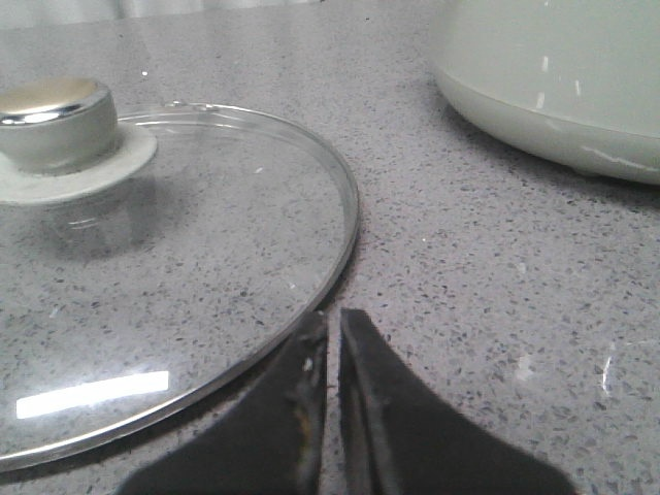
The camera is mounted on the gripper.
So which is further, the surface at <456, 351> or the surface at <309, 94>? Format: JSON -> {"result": "surface at <309, 94>"}
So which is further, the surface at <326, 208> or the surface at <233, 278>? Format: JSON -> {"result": "surface at <326, 208>"}
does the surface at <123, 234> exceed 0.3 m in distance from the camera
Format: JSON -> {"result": false}
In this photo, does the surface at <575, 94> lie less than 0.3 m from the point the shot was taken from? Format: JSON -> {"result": true}
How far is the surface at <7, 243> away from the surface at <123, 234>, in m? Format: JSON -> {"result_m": 0.05}
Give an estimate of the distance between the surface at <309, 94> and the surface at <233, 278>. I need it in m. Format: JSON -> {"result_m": 0.20}
